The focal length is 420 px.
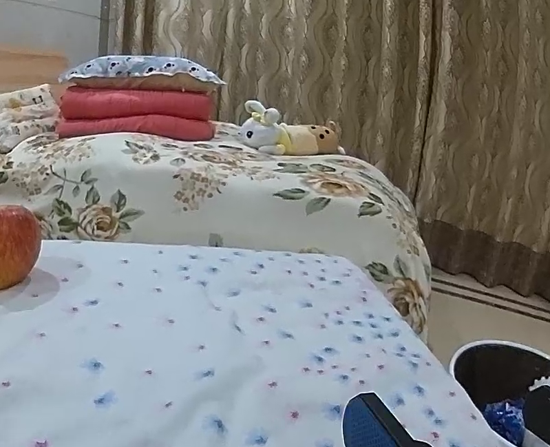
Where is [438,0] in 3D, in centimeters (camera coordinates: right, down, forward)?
(88.1, -110.6, 181.0)

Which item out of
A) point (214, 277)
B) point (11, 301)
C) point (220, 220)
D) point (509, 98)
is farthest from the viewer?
point (509, 98)

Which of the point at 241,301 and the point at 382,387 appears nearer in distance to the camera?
the point at 382,387

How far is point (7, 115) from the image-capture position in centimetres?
136.7

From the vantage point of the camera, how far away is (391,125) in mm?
2003

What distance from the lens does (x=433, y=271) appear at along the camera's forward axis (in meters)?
2.053

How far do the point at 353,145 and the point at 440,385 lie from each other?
1892 millimetres

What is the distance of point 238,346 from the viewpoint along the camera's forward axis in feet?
1.033

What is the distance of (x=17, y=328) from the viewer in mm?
278

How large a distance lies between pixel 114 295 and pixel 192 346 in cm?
10.6

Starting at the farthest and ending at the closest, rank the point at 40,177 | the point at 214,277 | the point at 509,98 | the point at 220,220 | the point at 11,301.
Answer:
the point at 509,98 > the point at 40,177 > the point at 220,220 > the point at 214,277 > the point at 11,301

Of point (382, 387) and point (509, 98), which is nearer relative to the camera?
point (382, 387)

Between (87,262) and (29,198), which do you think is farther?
(29,198)

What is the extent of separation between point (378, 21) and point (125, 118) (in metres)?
1.364

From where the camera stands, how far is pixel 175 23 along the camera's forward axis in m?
2.135

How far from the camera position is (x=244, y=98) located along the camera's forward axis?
2158 millimetres

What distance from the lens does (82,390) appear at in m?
0.231

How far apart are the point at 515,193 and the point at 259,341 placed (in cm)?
204.0

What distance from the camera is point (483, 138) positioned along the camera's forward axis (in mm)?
1908

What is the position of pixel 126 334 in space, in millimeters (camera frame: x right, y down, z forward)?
(-113, 85, 305)

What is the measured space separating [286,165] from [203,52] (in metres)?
1.260

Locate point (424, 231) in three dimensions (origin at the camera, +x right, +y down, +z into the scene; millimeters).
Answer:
(762, 20, 2061)

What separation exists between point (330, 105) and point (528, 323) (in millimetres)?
1395
